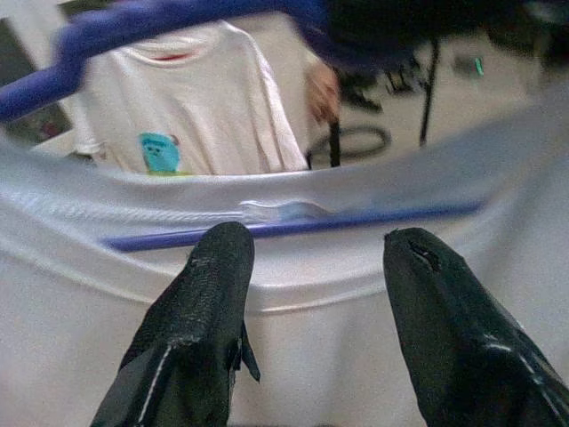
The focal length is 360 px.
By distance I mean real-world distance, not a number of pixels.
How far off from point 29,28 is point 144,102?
0.61 meters

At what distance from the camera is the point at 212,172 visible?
0.70m

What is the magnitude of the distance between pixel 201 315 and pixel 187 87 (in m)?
0.61

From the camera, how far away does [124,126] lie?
2.109 ft

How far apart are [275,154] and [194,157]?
0.15 metres

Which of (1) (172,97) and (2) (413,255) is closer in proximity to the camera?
(2) (413,255)

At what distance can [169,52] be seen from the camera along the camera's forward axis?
58.0 cm

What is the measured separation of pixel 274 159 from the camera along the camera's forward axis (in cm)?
67.2

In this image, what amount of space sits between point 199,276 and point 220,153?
628 millimetres

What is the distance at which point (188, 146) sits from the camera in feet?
2.18

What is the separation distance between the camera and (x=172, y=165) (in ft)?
2.24

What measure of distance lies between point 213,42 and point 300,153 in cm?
23.3

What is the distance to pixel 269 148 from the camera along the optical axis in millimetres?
660

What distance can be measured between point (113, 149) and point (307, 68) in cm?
39.8

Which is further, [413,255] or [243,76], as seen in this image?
[243,76]

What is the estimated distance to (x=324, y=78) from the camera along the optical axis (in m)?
0.69

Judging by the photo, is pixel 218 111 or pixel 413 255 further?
pixel 218 111

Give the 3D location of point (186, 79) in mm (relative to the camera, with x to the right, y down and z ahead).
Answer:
(-168, -222, 600)

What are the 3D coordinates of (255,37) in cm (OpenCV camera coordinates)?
(-5.5, -31.0, 63.7)

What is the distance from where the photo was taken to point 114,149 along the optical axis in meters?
0.68

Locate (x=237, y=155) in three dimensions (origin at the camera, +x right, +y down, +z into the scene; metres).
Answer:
(-0.092, -0.109, 0.682)
